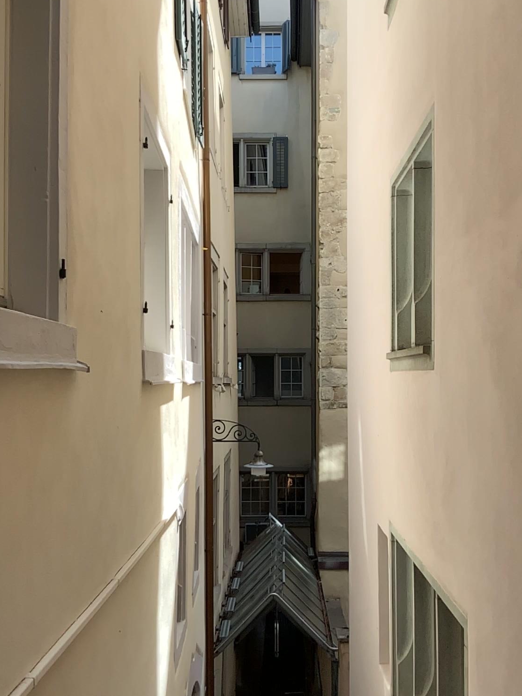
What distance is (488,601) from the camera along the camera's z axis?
9.89 ft

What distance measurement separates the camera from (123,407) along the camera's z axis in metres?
3.42

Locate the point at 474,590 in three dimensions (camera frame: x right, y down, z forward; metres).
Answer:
(0.94, 1.06, 3.22)

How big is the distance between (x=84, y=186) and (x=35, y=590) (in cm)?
149

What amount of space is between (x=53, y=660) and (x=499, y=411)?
1.84 metres

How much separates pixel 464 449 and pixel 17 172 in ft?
7.32

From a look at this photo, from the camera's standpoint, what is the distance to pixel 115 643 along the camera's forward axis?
3486 mm

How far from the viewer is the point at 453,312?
367 centimetres

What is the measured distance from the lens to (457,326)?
3.60m

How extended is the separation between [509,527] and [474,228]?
129 centimetres

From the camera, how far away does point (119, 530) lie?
340cm

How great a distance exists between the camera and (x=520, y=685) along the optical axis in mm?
2579

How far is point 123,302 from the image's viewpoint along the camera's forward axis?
3.37m

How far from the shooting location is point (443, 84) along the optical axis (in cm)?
380

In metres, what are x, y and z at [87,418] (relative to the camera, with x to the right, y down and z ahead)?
(-0.66, 0.27, 2.89)

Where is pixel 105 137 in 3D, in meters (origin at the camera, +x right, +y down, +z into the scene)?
(-0.64, -0.87, 3.13)
